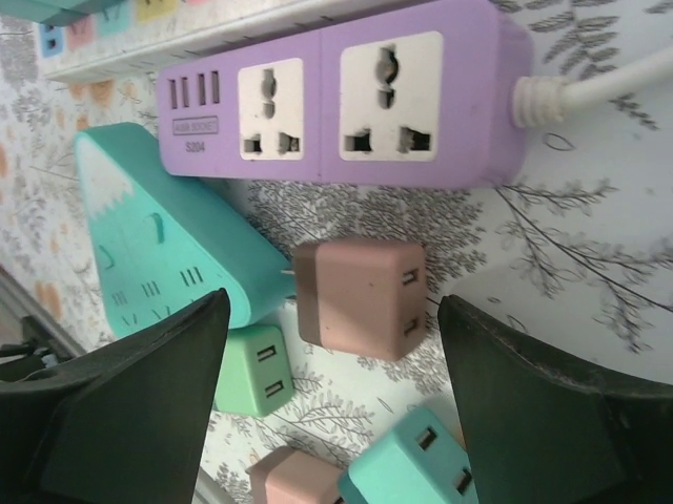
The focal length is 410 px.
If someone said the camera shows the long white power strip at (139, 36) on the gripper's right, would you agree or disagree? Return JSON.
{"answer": "disagree"}

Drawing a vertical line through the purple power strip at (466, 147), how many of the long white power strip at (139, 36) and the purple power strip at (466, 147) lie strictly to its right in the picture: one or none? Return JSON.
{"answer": "none"}

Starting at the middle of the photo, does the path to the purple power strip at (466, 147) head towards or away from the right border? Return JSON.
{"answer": "towards"}

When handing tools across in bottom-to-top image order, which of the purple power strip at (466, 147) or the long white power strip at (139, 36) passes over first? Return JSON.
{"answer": "the purple power strip"}

